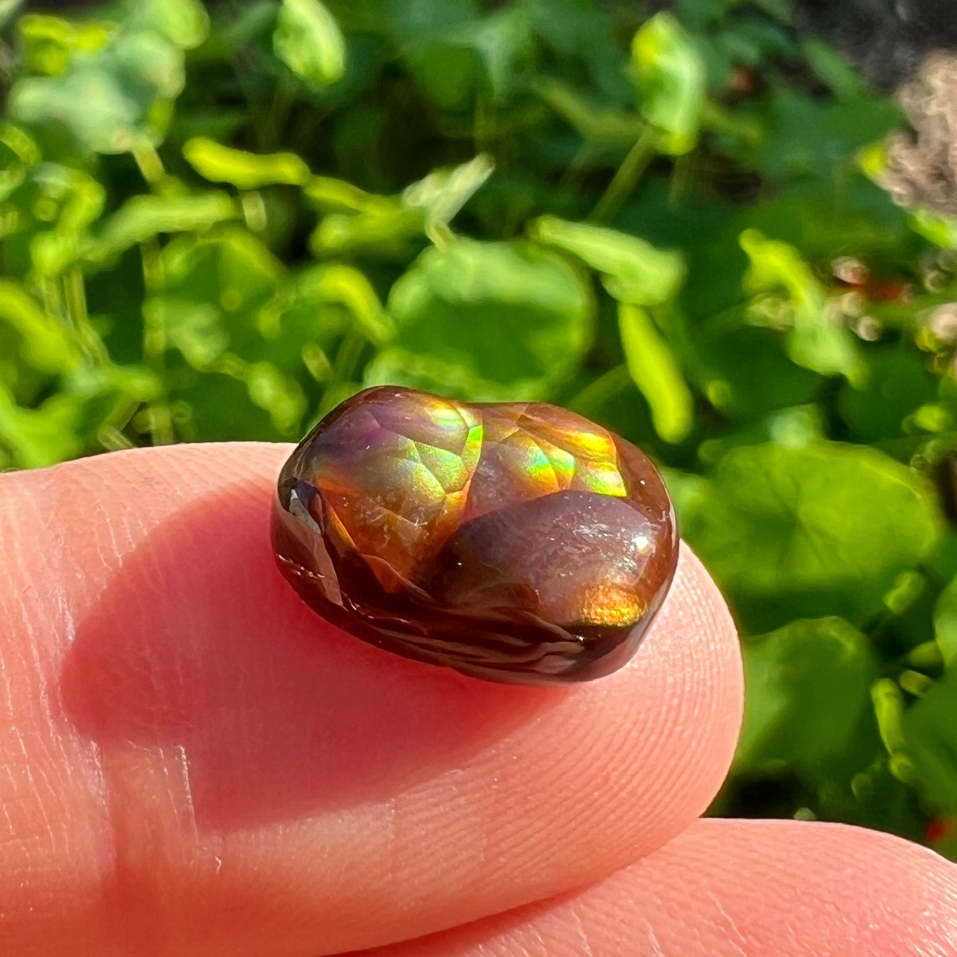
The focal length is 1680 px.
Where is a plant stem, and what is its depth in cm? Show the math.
Location: (626, 177)
Endpoints: (597, 222), (654, 130)
Span in pixels = sqrt((654 - 597)^2 + (222 - 130)^2) = 108 px
Actual span ≈ 1.9 cm
Distance = focal length * actual span / span in pixels = 1680 * 1.9 / 108 = 29.6 cm
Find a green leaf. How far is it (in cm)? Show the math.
Location: (812, 527)
Endpoints: (683, 529), (940, 525)
Span in pixels = sqrt((940 - 683)^2 + (529 - 525)^2) = 257 px
Actual span ≈ 3.6 cm
Distance = focal length * actual span / span in pixels = 1680 * 3.6 / 257 = 23.5 cm
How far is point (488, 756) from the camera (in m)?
0.19
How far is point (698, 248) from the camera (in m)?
0.28
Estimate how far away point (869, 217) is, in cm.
27.8
